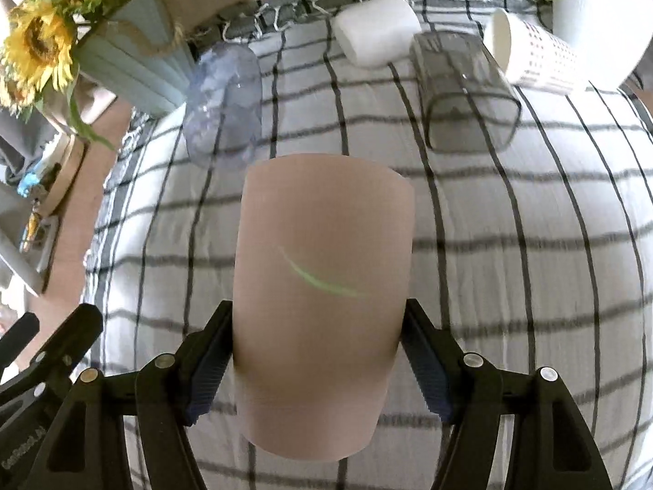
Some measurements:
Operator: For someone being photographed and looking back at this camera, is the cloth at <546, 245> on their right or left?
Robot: left
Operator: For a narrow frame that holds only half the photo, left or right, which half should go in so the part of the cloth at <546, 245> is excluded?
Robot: left
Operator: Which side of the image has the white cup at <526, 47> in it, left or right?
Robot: right
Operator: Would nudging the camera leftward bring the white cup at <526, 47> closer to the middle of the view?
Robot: no
